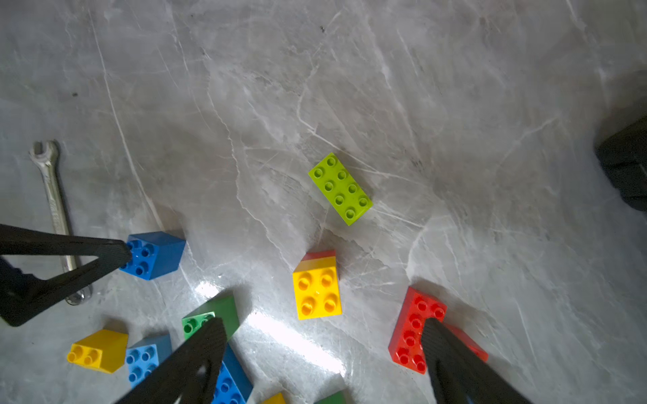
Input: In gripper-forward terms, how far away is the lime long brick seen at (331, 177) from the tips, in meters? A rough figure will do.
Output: 0.14
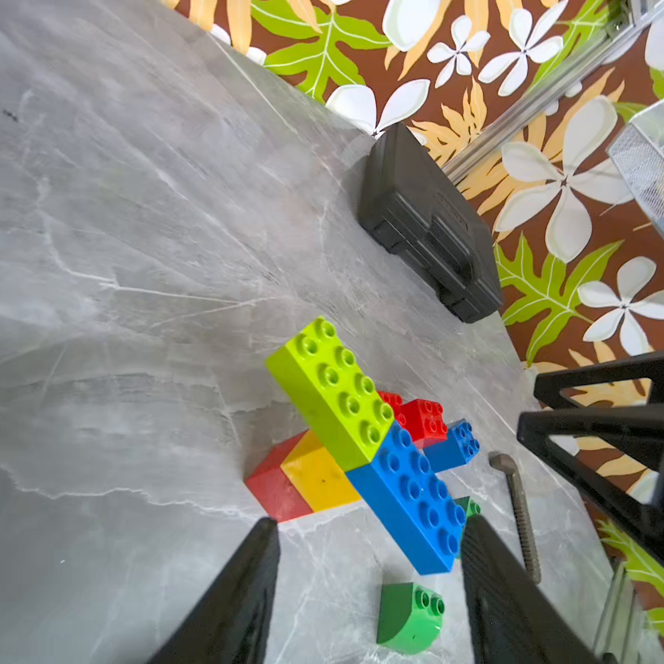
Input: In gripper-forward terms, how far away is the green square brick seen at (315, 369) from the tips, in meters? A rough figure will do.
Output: 0.08
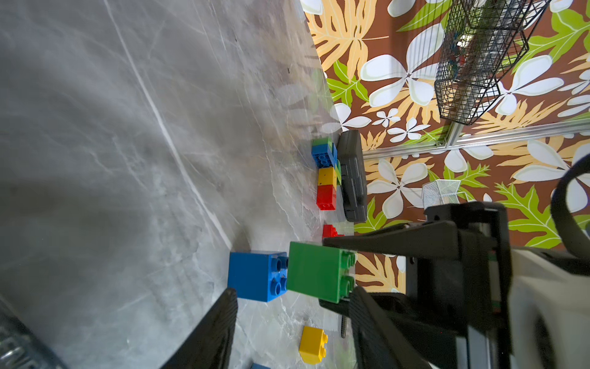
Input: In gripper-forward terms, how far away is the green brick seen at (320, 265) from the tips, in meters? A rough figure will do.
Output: 0.04
